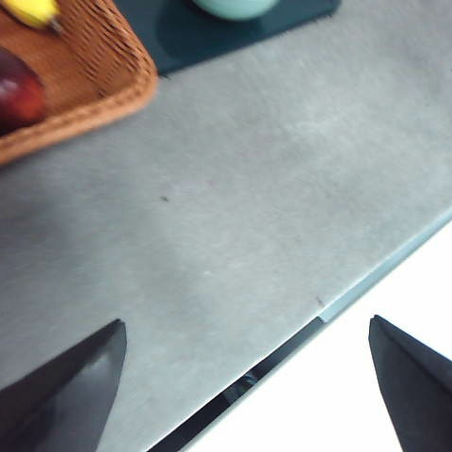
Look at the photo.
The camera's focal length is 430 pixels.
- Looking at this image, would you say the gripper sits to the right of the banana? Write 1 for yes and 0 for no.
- 1
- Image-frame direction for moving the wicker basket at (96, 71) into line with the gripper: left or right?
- Right.
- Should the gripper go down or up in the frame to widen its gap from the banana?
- Down.
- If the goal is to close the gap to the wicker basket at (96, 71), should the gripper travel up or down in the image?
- Up.
